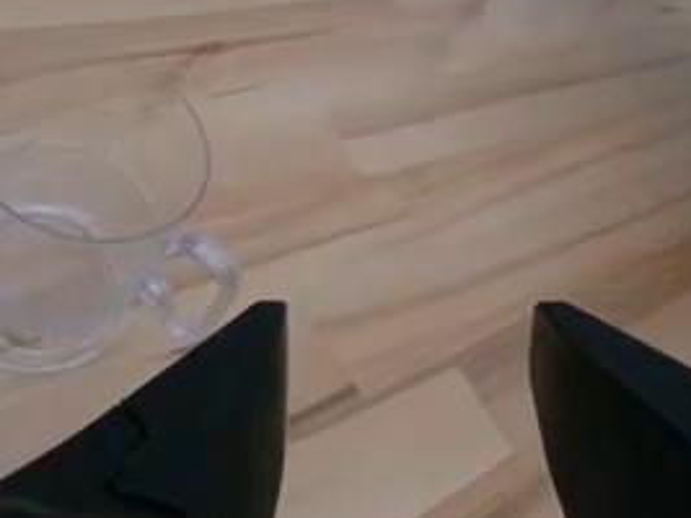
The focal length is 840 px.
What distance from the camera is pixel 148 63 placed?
37.5cm

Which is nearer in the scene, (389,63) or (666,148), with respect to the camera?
(389,63)

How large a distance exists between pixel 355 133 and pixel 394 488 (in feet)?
0.574

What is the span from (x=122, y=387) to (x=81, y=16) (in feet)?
0.589

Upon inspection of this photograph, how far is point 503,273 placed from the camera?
0.404 meters

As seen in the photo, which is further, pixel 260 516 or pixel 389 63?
pixel 389 63

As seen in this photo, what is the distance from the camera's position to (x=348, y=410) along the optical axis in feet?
1.067

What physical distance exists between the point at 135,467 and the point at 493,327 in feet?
1.076

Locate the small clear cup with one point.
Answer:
(76, 218)

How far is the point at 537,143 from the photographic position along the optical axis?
474mm

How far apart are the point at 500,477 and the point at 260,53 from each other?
227mm

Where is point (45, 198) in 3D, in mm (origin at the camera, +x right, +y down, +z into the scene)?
(-114, -23, 315)

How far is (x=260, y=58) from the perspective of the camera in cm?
40.9

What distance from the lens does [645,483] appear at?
76 mm

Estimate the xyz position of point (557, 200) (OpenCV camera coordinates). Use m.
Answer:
(0.114, -0.032, 0.453)

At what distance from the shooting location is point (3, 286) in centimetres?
28.9

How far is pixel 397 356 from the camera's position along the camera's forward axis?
34.9 cm

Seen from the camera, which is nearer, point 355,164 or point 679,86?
point 355,164
